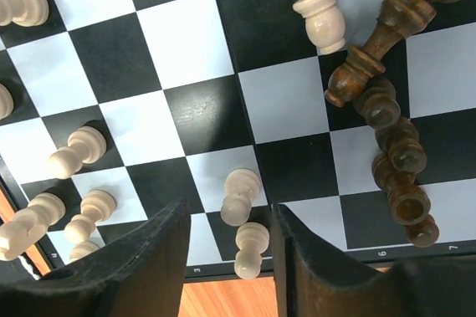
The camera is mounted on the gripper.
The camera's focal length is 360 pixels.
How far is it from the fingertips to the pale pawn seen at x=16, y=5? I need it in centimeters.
11.0
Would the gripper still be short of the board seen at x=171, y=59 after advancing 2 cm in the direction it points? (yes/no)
yes
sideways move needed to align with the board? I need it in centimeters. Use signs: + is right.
-2.3
